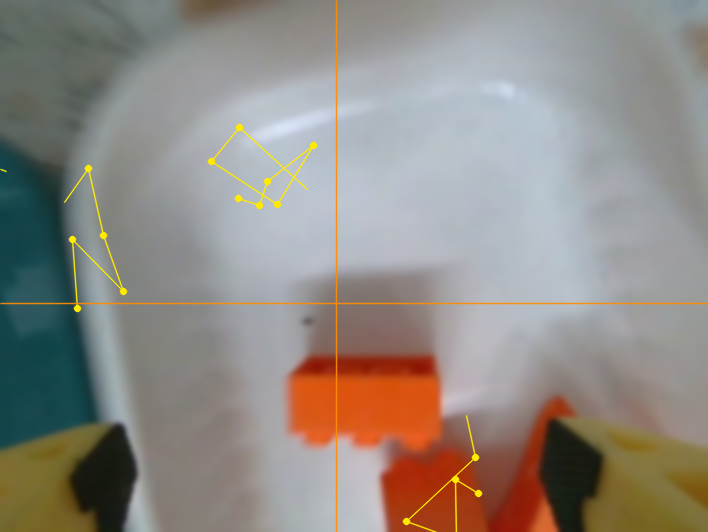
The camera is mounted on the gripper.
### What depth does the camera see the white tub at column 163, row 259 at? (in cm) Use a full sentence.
The white tub at column 163, row 259 sits 16.3 cm from the camera.

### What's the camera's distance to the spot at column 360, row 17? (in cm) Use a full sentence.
The depth of the spot at column 360, row 17 is 15.2 cm.

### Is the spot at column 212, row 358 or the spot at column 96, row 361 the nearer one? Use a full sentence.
In this photo, of the spot at column 212, row 358 and the spot at column 96, row 361, the one closer to the camera is the spot at column 96, row 361.

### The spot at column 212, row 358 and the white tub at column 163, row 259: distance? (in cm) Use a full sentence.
The spot at column 212, row 358 and the white tub at column 163, row 259 sit about 3.9 cm from each other.

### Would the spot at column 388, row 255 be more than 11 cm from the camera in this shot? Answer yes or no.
Yes

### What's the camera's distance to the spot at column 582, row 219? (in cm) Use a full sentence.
The distance between the camera and the spot at column 582, row 219 comes out to 19.0 cm.

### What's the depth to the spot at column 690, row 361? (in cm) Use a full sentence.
The spot at column 690, row 361 has a depth from the camera of 19.2 cm.

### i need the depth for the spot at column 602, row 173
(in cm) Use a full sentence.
Looking through the camera, the spot at column 602, row 173 is about 18.7 cm away.

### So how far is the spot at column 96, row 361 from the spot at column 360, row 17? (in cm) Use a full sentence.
The direct distance between the spot at column 96, row 361 and the spot at column 360, row 17 works out to 12.2 cm.

